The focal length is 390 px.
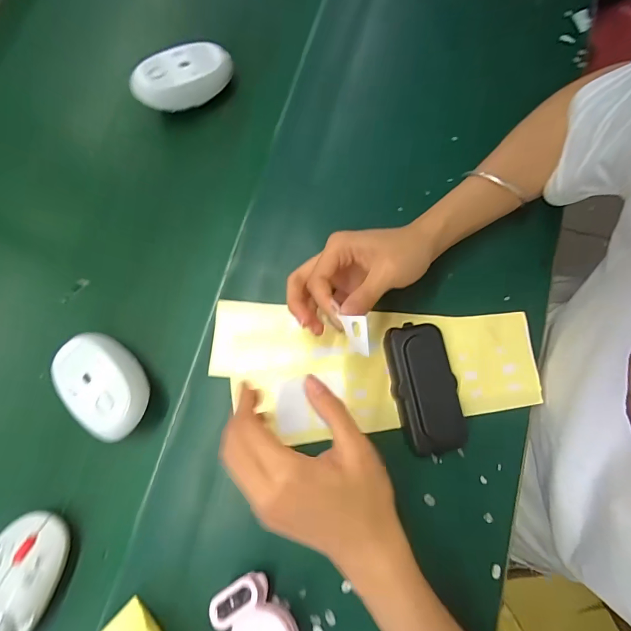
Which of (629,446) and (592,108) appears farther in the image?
(592,108)

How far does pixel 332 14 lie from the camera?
481 mm

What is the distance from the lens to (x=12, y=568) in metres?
0.301

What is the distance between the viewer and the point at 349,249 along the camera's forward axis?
11.88 inches

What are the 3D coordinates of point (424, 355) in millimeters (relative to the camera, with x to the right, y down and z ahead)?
(91, 33, 319)

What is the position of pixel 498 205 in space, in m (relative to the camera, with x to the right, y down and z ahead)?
(0.158, -0.095, 0.333)

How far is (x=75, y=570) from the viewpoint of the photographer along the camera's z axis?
12.93 inches

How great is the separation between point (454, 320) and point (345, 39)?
0.401m

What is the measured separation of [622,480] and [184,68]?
1.687 feet

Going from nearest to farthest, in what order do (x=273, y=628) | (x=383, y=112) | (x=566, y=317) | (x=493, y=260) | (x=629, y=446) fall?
(x=629, y=446) < (x=273, y=628) < (x=566, y=317) < (x=493, y=260) < (x=383, y=112)

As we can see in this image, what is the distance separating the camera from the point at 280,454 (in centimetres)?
22.8

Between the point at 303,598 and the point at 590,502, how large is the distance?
226 millimetres

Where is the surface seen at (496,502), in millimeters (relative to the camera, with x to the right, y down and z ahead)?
(148, 153, 315)

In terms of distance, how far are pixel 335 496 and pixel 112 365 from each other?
222mm

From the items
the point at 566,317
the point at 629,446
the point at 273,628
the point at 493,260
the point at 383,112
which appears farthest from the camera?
the point at 383,112

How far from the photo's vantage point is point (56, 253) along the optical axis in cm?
83.1

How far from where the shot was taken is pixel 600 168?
25.2 cm

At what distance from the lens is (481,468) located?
12.70 inches

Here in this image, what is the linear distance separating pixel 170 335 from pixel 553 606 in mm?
1066

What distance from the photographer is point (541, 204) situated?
347 mm

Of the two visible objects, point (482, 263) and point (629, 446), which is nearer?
point (629, 446)

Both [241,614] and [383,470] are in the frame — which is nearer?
[383,470]

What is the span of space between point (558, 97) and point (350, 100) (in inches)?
11.27
